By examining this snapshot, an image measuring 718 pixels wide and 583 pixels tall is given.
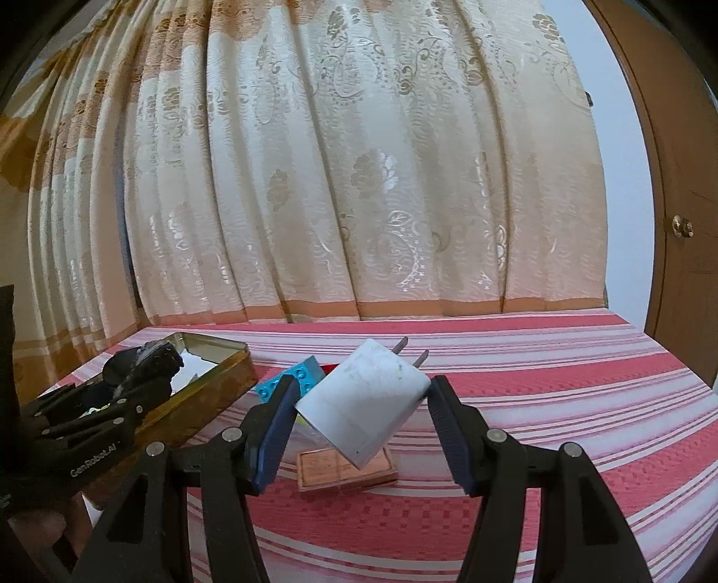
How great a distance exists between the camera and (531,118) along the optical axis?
1.027 ft

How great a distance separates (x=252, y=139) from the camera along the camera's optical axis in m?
0.452

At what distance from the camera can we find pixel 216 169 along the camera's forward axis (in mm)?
431

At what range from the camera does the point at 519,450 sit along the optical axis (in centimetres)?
6.2

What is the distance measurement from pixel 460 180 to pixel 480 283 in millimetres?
184

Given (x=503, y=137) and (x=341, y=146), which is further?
(x=341, y=146)

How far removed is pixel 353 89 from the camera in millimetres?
365

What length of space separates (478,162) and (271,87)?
40.1 cm

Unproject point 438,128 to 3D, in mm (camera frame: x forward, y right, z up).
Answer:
(379, 127, 302)

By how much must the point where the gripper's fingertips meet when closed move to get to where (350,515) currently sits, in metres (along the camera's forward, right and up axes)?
(0.022, -0.009, -0.106)

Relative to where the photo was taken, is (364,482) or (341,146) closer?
(364,482)

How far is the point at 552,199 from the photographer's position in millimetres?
364

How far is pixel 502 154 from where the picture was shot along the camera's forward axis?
0.359 metres

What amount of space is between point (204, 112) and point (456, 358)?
0.665 metres

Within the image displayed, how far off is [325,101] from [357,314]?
414mm

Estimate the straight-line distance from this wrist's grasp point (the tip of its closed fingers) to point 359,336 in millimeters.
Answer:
316

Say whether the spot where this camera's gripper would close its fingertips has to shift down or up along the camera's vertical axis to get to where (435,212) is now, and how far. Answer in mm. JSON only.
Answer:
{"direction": "up", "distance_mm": 200}

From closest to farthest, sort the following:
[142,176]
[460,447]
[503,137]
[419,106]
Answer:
[460,447]
[503,137]
[419,106]
[142,176]

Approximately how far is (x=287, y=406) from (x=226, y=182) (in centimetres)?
50.1

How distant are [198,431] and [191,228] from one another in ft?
1.502

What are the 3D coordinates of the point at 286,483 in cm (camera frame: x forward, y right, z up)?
(18.1, -6.0, -13.9)

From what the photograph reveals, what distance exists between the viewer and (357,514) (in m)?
0.152

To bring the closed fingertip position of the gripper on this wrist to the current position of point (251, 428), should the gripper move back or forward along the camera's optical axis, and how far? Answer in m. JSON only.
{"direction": "back", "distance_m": 0.053}

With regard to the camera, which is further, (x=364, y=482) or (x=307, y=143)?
(x=307, y=143)

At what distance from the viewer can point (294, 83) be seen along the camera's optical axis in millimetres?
358

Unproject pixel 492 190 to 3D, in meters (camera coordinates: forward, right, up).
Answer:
(0.389, 0.214, 0.195)

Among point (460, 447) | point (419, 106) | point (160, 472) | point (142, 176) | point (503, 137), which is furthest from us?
point (142, 176)
